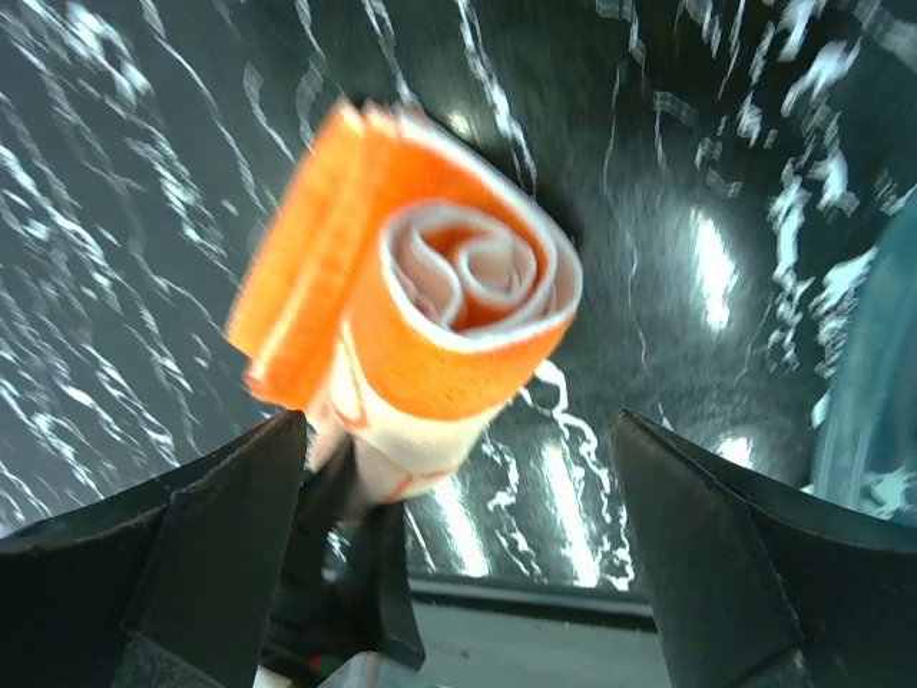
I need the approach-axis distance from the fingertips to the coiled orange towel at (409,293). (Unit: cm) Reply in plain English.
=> 6.6 cm forward.
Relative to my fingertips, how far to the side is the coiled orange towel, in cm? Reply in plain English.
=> It comes to 1.8 cm left.
